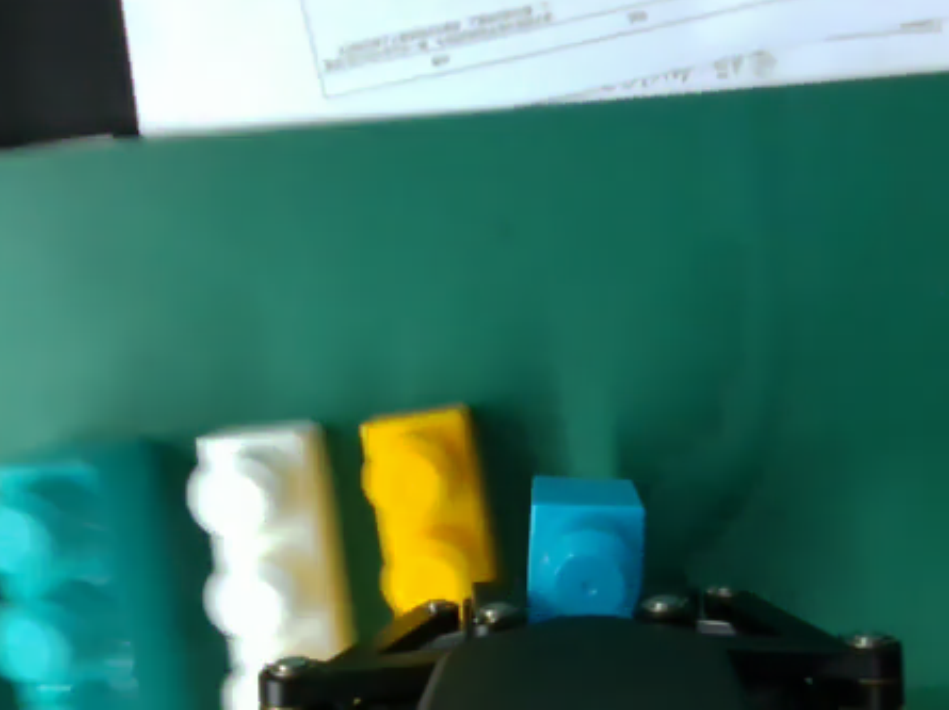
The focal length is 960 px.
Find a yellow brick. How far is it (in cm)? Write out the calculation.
Pixel: (423, 508)
Endpoints: (376, 518), (487, 498)
Size in pixels = sqrt((487 - 376)^2 + (518 - 498)^2) = 113 px
Real size: about 3.6 cm
Distance = focal length * real size / size in pixels = 960 * 3.6 / 113 = 30.6 cm
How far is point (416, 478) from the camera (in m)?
0.293
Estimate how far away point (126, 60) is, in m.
0.313
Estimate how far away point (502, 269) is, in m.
0.322
